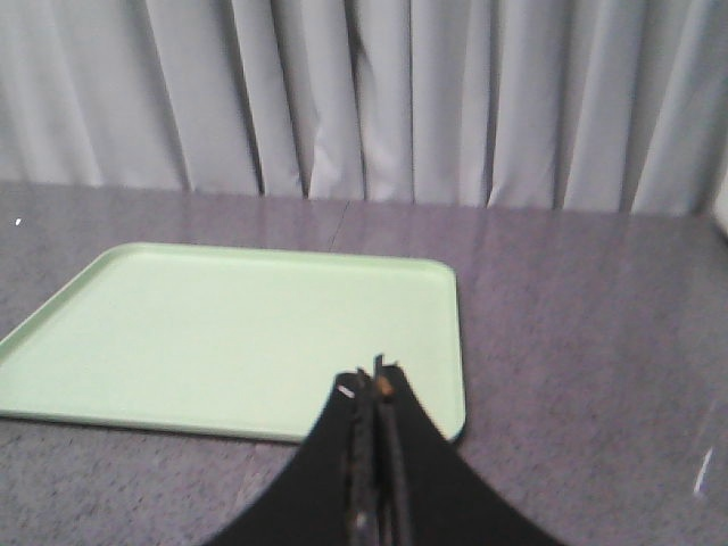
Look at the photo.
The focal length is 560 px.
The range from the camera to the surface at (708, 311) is 21 in.
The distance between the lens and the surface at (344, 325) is 20 in.
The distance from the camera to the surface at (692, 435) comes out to 16 in.
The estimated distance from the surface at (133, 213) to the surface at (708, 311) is 27 in.
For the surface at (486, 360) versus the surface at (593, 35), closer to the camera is the surface at (486, 360).
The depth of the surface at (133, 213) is 29 in.
